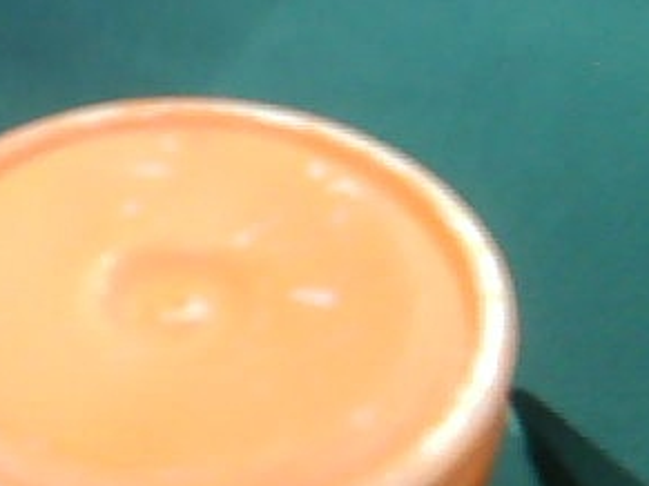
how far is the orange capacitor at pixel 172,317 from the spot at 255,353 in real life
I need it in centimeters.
About 0.7 cm, straight-line.

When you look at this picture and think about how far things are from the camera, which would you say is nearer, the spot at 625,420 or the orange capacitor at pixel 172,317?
The orange capacitor at pixel 172,317 is closest.

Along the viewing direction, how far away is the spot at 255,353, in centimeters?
The camera is 7.6 cm from the spot at 255,353.

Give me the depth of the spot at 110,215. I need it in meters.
That's 0.085 m.

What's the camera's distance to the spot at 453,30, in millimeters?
The camera is 723 mm from the spot at 453,30.

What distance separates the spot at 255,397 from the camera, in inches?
2.9 in, roughly.

